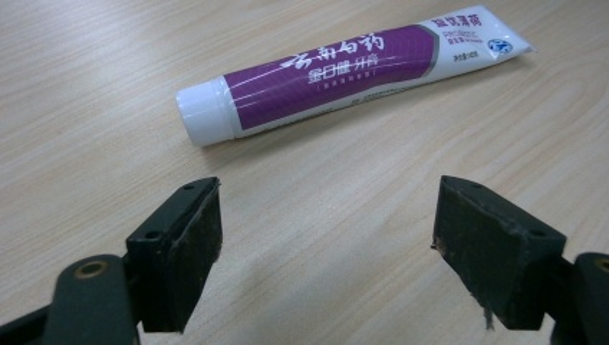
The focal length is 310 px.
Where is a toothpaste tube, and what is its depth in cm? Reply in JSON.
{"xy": [366, 68], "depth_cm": 15.1}
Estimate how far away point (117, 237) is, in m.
0.13
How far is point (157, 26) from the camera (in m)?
0.21
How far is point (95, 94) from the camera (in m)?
0.18
